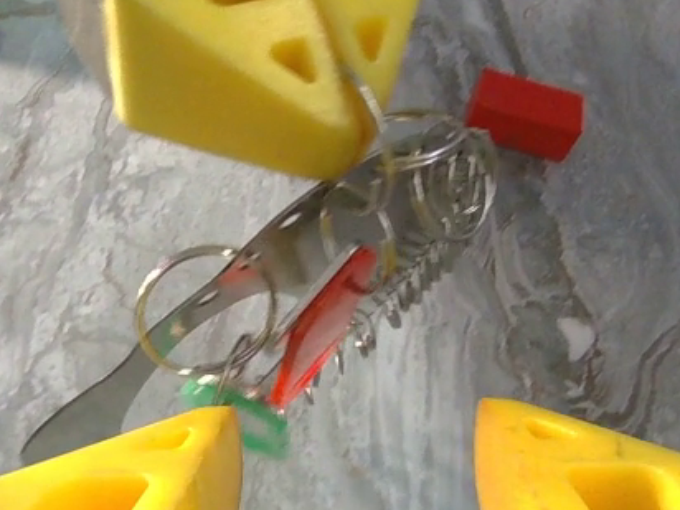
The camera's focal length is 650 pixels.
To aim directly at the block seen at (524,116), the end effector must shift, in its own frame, down.
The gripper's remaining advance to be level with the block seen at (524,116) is 26.5 cm.
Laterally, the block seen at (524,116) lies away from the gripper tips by 9.4 cm right.
